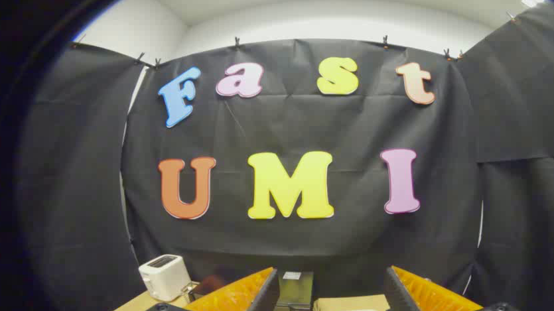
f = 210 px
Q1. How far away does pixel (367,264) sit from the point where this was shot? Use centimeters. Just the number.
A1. 69.8

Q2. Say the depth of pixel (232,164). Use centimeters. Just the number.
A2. 92.7

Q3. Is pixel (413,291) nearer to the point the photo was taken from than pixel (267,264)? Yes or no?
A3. yes

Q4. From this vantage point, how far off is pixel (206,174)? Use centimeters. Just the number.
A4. 93.1

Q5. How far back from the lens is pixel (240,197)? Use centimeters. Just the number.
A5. 88.1

